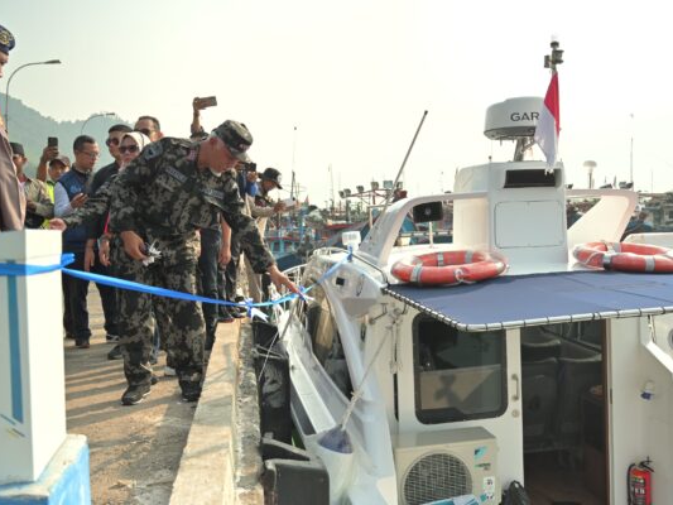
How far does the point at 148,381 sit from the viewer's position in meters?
3.89

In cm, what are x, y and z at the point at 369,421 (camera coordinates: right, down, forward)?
(19, 95, 331)

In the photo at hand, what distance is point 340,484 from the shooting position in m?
3.23

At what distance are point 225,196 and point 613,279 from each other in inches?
97.3

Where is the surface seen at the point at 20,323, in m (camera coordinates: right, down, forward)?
(-0.72, 0.16, 1.40)

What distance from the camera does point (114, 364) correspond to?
15.5ft

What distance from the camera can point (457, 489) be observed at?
336cm

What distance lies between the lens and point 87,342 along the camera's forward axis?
5268 millimetres

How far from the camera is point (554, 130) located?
3.70 meters

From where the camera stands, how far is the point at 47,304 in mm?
1519

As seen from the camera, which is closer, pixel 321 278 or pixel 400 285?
pixel 400 285

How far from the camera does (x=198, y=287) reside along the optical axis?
576 centimetres

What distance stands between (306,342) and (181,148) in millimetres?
2495

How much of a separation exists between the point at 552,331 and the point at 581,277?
117 centimetres

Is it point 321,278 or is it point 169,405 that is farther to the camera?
point 321,278

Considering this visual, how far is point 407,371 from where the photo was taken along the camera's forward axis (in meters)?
3.47

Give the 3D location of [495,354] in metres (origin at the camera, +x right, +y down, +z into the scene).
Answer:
(1.00, 0.64, 3.65)

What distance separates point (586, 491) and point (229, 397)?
267 cm

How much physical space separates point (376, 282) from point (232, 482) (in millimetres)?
1336

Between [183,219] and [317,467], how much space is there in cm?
181

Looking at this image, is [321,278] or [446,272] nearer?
[446,272]
